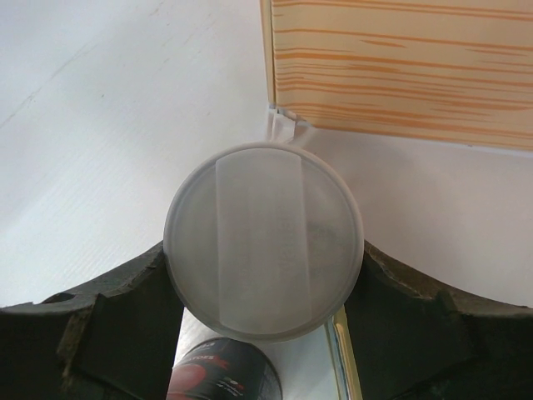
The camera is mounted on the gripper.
How wide must the gripper open to fit around the white lid (mm)? Leave out the unit.

66

How far is the can at pixel (222, 368) from me, looking through this camera (mm)? Leave out the unit.

161

Say the depth of the white lid. Give it in mm. Leave out the unit.

109

